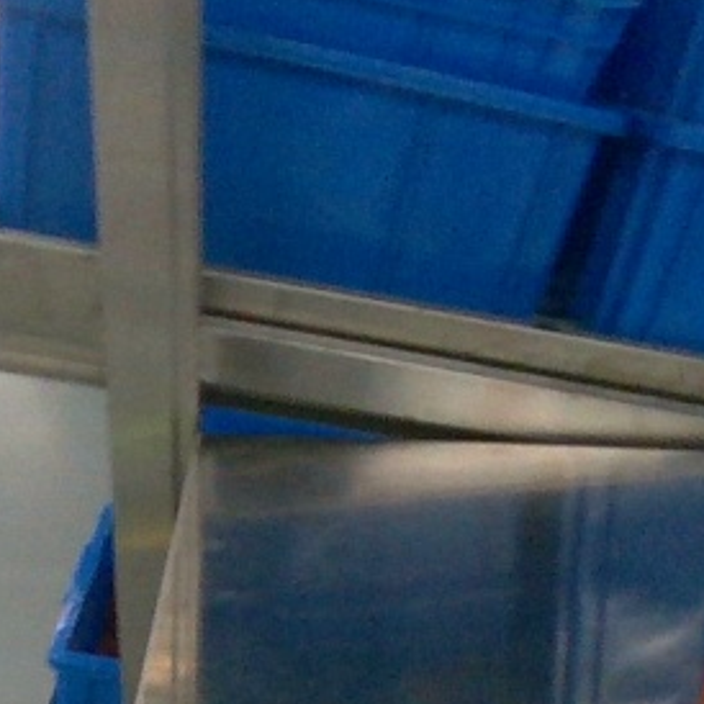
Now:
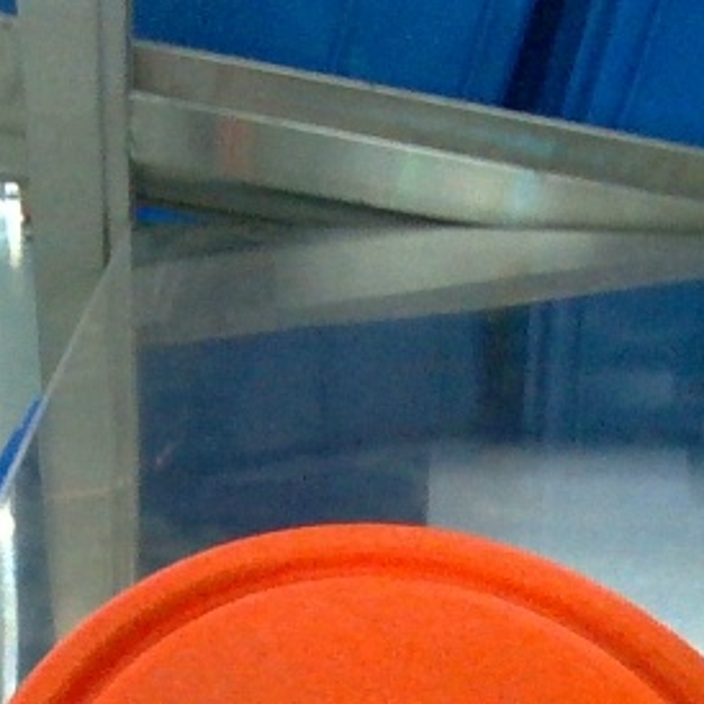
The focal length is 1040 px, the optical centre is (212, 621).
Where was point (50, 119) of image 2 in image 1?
[127, 349]
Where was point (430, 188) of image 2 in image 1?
[470, 403]
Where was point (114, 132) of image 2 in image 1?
[184, 358]
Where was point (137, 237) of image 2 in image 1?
[202, 457]
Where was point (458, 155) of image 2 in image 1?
[497, 375]
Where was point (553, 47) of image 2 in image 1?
[592, 249]
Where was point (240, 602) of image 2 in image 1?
moved
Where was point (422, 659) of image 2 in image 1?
out of view
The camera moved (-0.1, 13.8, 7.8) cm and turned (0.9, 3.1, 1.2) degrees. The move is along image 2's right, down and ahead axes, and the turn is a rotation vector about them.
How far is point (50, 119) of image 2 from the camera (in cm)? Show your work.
Match in image 1: (127, 349)
Lens distortion: small
Without the rotation = (127, 349) rotated by (-0.9, -3.1, -1.2) degrees = (65, 367)
Parallax in y = 367 - 119 = 248 px
Pixels from centre = 367 - 621 = -254 px
Depth = (focal length · move down - pixels from centre · move ahead) / parallax = (1040 · 13.8 - (-254) · 7.8) / 248 = (14352 - (-1981.2)) / 248 = 16333.2 / 248 = 65.9 cm
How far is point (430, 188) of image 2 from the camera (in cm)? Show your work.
Match in image 1: (470, 403)
Lens distortion: small
Without the rotation = (470, 403) rotated by (-0.9, -3.1, -1.2) degrees = (406, 418)
Parallax in y = 418 - 188 = 230 px
Pixels from centre = 418 - 621 = -203 px
Depth = (focal length · move down - pixels from centre · move ahead) / parallax = (1040 · 13.8 - (-203) · 7.8) / 230 = (14352 - (-1583.4)) / 230 = 15935.4 / 230 = 69.3 cm
